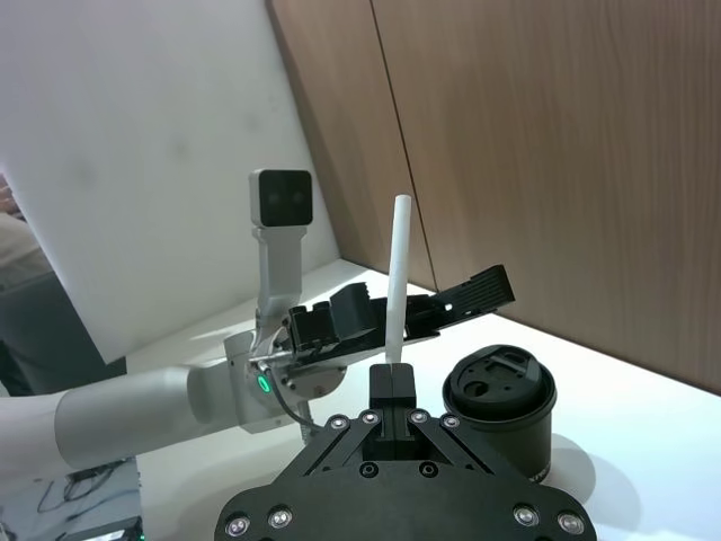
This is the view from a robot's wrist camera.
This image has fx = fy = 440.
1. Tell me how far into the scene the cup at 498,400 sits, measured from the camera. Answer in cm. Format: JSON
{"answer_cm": 33.0}
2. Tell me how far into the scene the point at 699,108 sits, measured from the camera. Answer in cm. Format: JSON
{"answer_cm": 33.0}
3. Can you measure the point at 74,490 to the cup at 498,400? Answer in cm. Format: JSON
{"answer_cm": 184.2}
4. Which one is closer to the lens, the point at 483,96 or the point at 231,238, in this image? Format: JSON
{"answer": "point at 483,96"}
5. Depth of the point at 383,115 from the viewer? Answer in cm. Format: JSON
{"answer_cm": 68.7}
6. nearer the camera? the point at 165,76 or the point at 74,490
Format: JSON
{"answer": "point at 165,76"}
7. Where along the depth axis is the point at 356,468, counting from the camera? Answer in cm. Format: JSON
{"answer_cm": 11.5}
